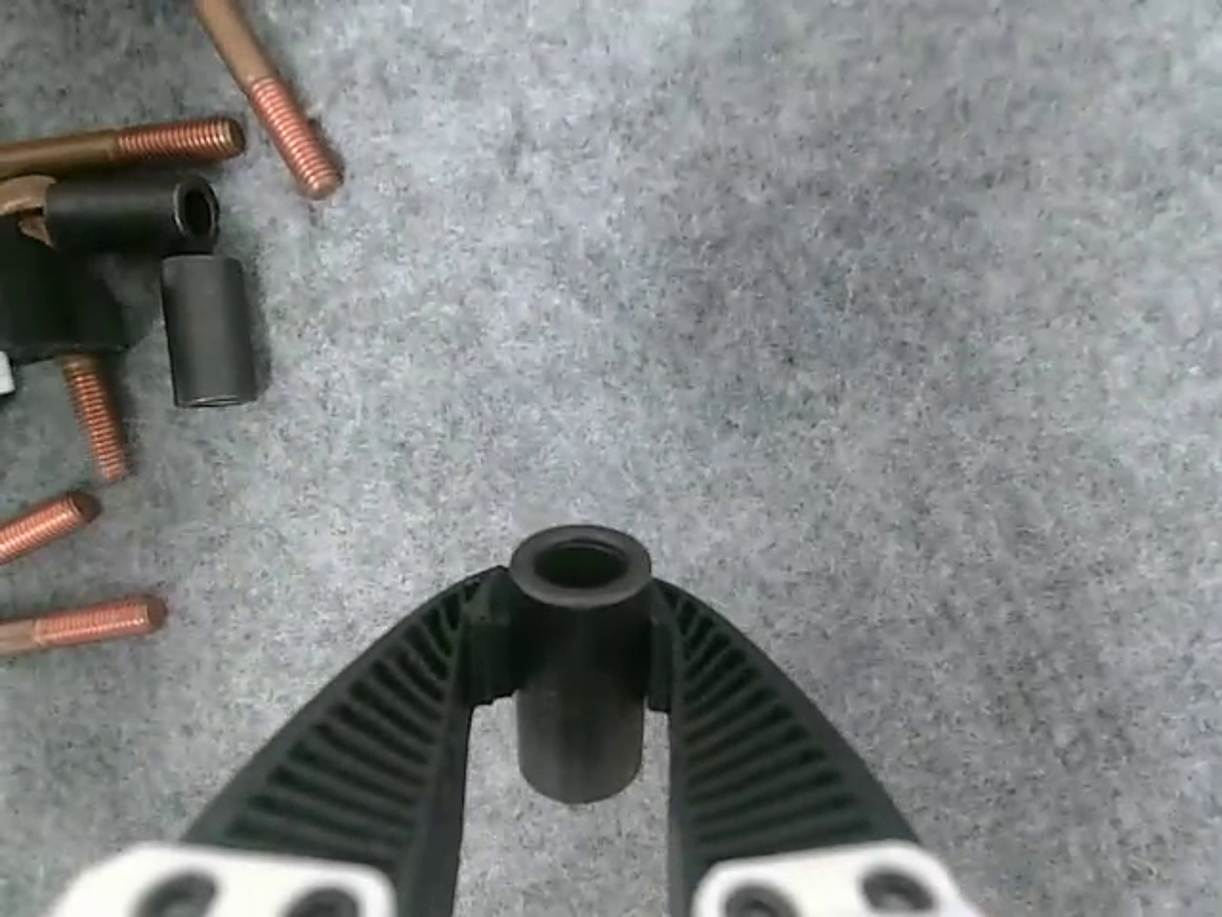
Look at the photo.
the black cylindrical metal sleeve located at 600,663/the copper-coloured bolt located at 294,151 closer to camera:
black cylindrical metal sleeve
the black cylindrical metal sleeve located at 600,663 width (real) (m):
0.018
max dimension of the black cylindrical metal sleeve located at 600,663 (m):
0.042
